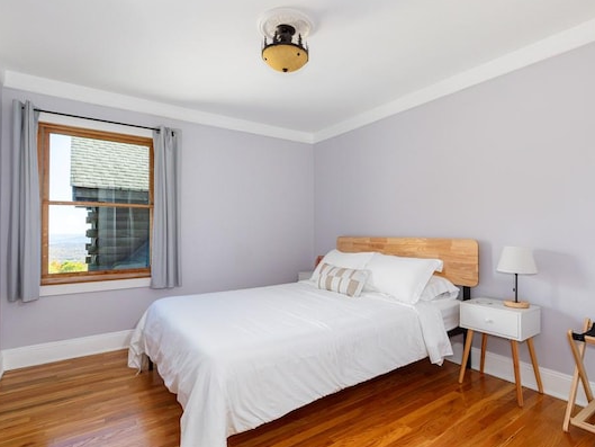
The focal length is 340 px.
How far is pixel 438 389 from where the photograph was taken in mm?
2493

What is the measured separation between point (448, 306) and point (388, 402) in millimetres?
872

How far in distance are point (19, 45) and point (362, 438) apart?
140 inches

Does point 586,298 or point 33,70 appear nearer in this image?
point 586,298

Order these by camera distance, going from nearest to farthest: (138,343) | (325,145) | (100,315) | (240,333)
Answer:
(240,333) → (138,343) → (100,315) → (325,145)

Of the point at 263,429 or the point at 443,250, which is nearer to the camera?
the point at 263,429

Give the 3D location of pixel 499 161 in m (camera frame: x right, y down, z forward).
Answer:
(1.63, -0.50, 2.66)

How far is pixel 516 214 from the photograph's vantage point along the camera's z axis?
2549mm

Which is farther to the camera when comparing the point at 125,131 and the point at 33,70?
the point at 125,131

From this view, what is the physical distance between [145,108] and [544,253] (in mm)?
3902

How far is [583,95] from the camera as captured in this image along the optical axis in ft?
7.23

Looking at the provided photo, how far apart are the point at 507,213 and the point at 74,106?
13.0ft

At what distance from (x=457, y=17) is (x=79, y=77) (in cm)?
311

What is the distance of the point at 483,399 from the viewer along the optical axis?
2.30 m

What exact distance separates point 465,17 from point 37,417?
373 centimetres

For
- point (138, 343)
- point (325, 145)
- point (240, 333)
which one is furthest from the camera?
point (325, 145)

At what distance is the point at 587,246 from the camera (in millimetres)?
2168

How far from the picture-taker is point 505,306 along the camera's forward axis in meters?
2.37

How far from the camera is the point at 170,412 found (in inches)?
89.6

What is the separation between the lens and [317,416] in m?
2.17

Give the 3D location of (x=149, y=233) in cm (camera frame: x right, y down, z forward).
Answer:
(-159, 11, 380)

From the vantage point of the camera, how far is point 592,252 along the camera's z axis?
2148 mm

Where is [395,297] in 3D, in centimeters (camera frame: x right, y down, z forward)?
(80, 60, 272)
